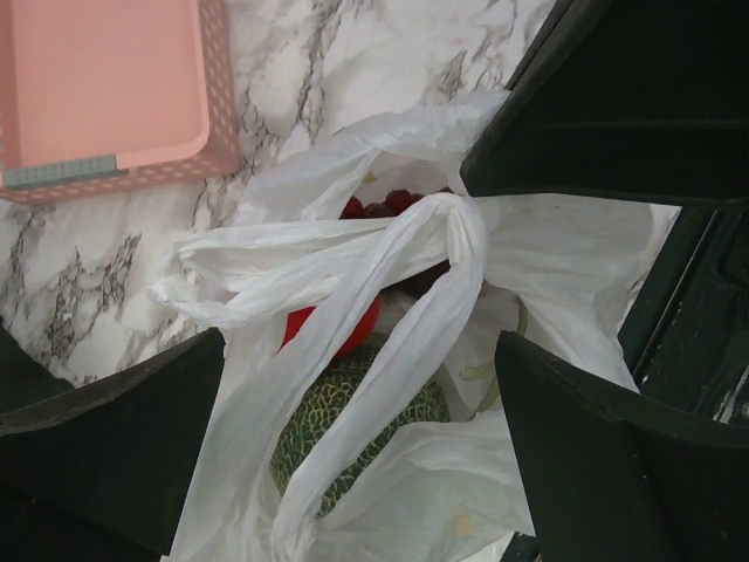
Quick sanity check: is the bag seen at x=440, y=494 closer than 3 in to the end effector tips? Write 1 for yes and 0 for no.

0

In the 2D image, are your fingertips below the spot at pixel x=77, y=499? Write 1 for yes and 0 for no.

0

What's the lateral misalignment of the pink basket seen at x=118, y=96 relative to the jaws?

left: 8.5 in

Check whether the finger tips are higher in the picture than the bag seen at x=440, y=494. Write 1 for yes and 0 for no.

1

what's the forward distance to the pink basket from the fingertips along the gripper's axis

11.5 in

